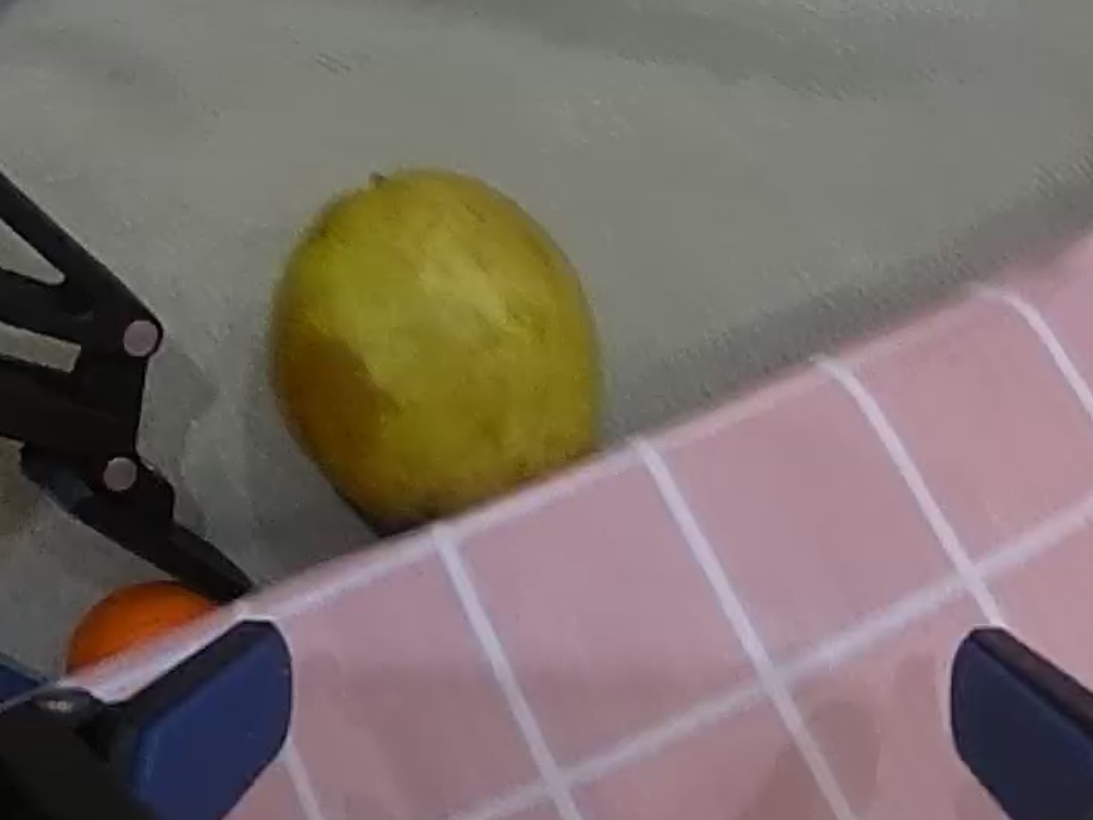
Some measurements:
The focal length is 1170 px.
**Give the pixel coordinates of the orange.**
column 139, row 621

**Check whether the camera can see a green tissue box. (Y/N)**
N

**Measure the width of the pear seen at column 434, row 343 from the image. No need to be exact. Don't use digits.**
Six centimetres

